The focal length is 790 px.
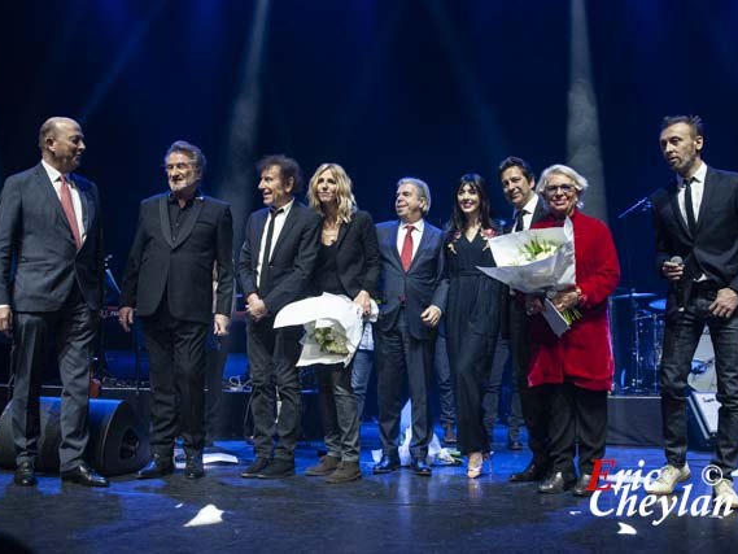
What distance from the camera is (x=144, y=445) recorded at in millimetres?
4457

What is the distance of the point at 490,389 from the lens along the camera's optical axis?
237 inches

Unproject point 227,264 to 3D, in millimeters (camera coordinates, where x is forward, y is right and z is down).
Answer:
(4324, -775, -71)

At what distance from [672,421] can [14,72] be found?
7.26m

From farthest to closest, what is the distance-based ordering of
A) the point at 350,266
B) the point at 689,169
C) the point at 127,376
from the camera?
1. the point at 127,376
2. the point at 350,266
3. the point at 689,169

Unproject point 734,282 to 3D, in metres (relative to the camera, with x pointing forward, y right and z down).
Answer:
(3.52, 1.62, 0.02)

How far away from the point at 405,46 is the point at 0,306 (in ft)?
20.0

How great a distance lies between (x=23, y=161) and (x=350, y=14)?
3838 millimetres

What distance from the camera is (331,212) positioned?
4.47 metres

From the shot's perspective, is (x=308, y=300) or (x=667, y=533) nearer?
(x=667, y=533)

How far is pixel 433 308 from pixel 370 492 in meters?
1.11

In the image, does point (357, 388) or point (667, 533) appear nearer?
point (667, 533)

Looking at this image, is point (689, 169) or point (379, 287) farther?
point (379, 287)

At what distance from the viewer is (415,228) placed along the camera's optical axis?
15.3ft

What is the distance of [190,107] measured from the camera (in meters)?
8.65

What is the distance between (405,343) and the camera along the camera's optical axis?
4.51m

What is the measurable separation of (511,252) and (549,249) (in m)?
0.17

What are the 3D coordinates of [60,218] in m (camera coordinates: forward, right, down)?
(3.96, -1.55, -0.29)

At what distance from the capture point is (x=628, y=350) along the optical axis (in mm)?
8819

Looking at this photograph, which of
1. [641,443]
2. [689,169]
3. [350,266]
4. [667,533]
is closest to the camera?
[667,533]

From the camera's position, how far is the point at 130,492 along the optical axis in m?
3.71

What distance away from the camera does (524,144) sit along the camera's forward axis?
8.71 meters

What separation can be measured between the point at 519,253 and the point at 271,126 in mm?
5618
